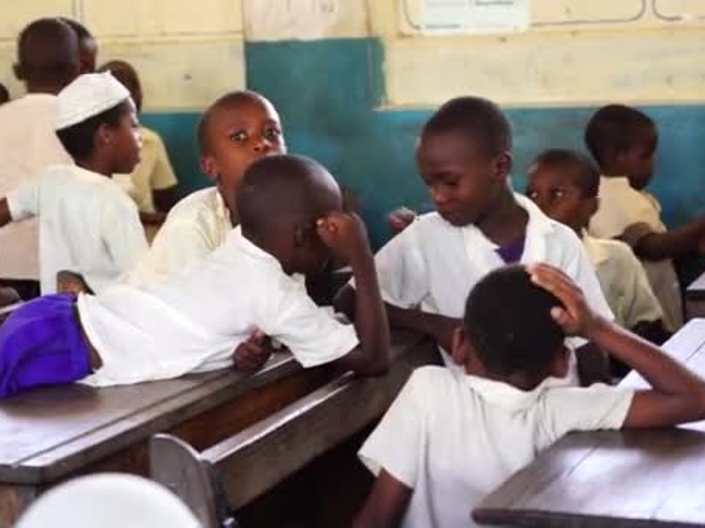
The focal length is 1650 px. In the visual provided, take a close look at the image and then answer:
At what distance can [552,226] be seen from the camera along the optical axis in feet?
12.1

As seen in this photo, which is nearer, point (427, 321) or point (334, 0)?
point (427, 321)

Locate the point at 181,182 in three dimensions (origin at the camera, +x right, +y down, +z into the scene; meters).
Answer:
(-0.74, -0.35, 7.18)

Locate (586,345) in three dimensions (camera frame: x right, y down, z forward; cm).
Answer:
(52, 18, 367)

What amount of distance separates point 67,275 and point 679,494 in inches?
93.2

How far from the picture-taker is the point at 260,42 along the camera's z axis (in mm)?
6755

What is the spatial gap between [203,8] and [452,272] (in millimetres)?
3475

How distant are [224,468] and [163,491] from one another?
1451mm

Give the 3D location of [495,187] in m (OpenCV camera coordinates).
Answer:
(0.32, -0.17, 3.71)

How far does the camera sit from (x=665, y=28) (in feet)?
20.4

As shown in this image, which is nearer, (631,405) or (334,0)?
(631,405)

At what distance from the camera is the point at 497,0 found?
6.41 metres

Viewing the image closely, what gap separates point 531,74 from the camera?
252 inches

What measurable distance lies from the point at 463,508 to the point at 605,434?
0.96 feet

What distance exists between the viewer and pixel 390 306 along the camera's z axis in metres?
3.93

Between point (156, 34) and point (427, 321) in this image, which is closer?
point (427, 321)

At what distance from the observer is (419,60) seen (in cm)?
658

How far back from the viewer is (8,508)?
2.78 m

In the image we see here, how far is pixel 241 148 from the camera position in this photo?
4.17m

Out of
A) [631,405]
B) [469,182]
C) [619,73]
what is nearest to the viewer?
[631,405]

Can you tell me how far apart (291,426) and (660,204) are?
11.7 feet

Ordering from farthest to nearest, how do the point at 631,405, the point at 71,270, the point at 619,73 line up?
the point at 619,73, the point at 71,270, the point at 631,405

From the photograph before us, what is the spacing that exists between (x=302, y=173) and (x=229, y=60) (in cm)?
354
